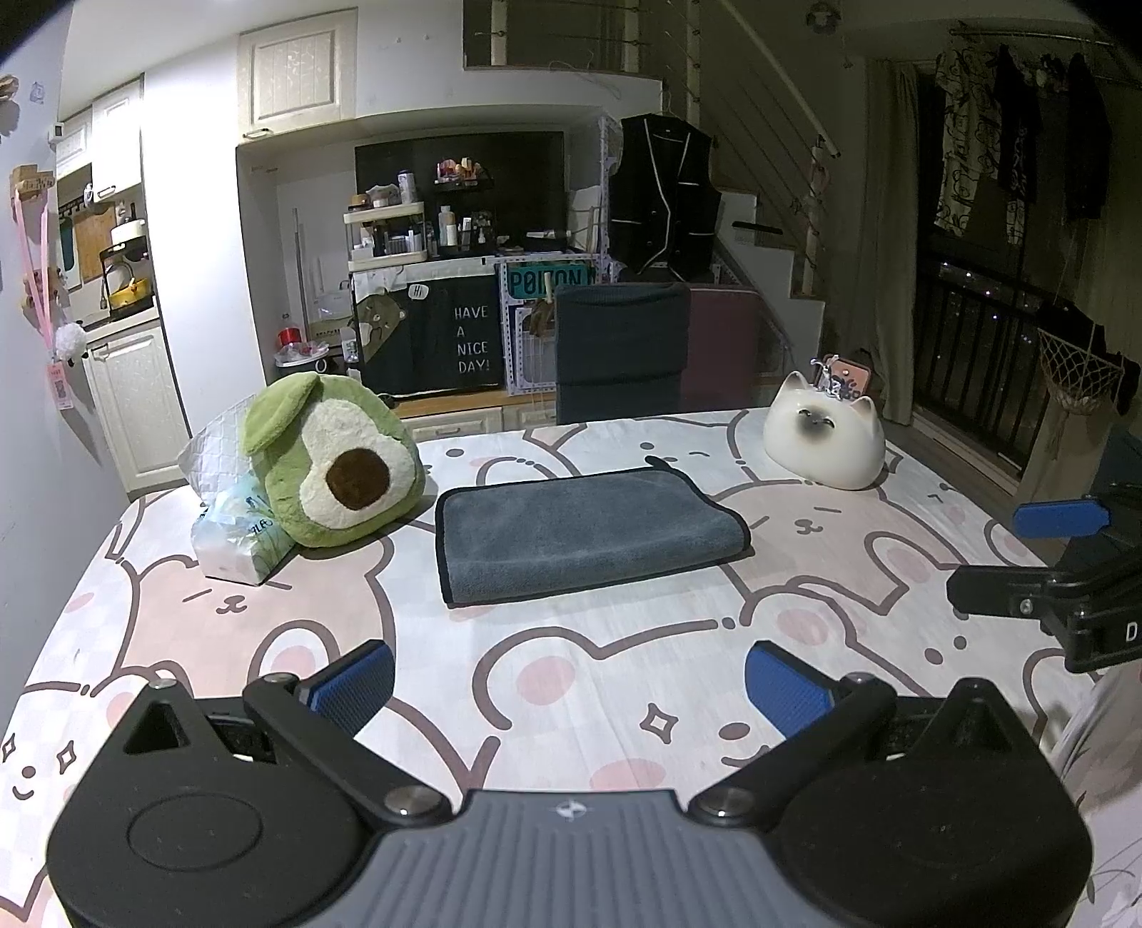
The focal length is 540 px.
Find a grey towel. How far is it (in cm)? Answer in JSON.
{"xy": [509, 542], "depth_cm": 52.4}
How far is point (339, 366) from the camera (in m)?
2.216
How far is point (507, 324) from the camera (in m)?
2.115
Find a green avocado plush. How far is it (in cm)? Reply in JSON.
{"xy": [335, 459], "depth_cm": 50.9}
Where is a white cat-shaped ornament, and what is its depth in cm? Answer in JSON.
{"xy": [819, 436], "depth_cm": 62.2}
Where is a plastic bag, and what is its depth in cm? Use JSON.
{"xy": [240, 542], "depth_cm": 45.9}
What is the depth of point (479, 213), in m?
1.953
